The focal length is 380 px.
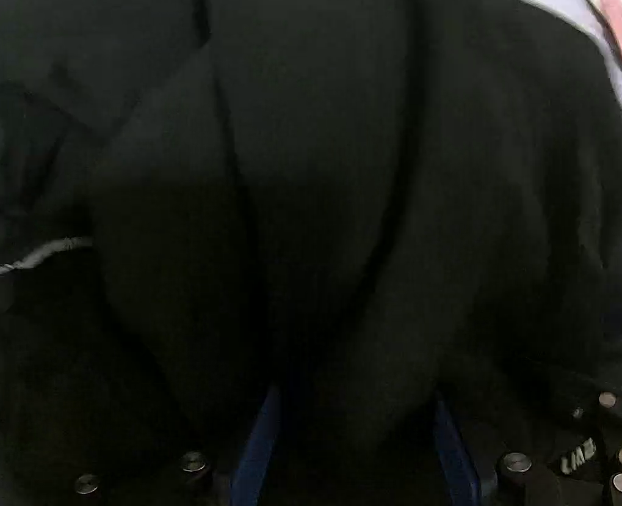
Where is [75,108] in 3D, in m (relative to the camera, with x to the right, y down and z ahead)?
(-0.094, -0.058, 0.120)

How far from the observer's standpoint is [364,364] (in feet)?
0.350

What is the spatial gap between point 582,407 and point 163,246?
143 mm

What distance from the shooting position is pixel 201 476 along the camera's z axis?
0.072m

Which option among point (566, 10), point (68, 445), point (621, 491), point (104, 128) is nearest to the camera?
point (621, 491)

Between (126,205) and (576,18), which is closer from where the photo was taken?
(126,205)

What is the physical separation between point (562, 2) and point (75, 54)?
1.959 feet

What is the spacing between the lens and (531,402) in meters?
0.114

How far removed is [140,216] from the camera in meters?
0.105

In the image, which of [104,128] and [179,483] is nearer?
[179,483]

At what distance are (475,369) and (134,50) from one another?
186mm

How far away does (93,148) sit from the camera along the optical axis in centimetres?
11.9

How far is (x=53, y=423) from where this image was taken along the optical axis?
0.304 ft

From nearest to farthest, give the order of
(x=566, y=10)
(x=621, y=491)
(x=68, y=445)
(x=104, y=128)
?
(x=621, y=491), (x=68, y=445), (x=104, y=128), (x=566, y=10)

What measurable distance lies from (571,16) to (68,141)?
60.2 centimetres

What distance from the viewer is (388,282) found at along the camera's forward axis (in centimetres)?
10.9

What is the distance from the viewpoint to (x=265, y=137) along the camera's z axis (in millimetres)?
108

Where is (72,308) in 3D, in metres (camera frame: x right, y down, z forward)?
(-0.081, 0.016, 0.107)

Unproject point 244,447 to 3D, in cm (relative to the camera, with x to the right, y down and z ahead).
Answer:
(-1.8, 4.7, 8.3)

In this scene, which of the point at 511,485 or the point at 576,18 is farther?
the point at 576,18

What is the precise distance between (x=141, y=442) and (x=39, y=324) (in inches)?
2.04

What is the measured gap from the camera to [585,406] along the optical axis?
0.093 metres

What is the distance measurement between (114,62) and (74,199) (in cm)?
6.2
